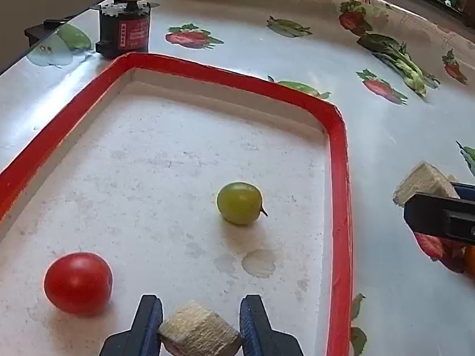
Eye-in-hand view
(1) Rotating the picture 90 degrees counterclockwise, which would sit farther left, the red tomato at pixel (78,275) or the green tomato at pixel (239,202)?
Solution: the green tomato
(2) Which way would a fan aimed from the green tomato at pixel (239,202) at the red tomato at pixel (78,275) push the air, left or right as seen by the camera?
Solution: left
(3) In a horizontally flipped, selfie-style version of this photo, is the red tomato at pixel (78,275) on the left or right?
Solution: right
